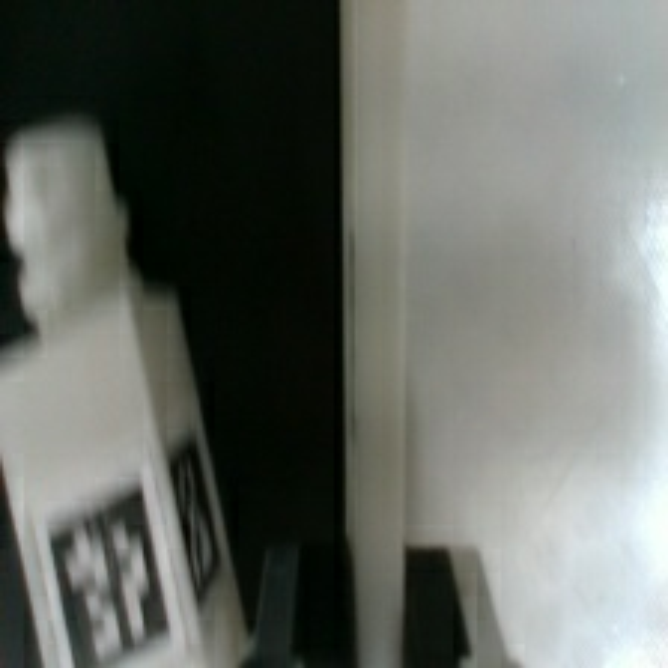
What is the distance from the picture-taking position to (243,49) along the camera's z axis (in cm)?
11.9

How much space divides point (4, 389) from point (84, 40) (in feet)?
0.180

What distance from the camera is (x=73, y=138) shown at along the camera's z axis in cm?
9.8

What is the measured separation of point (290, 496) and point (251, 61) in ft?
0.206

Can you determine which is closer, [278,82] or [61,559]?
[61,559]

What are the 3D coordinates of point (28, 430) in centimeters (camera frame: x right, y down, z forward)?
(-5.9, 1.1, 9.0)

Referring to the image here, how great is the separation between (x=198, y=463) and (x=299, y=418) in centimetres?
2.6

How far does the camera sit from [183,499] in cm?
9.7

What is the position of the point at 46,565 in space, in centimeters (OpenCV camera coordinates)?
(-5.6, 2.5, 9.0)

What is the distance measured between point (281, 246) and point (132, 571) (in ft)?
0.177

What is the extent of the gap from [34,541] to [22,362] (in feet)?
0.064

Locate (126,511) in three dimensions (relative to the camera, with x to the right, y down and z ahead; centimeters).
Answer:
(-4.1, 2.0, 9.1)

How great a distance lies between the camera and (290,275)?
0.120 metres

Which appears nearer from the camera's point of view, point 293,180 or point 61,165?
point 61,165

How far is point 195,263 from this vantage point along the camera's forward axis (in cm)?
11.9

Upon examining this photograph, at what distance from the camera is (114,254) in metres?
0.100

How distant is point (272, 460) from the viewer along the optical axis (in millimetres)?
120

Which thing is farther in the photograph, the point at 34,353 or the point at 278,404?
the point at 278,404

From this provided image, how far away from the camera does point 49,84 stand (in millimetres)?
118

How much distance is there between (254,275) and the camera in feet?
0.392

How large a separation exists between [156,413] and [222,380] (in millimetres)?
27
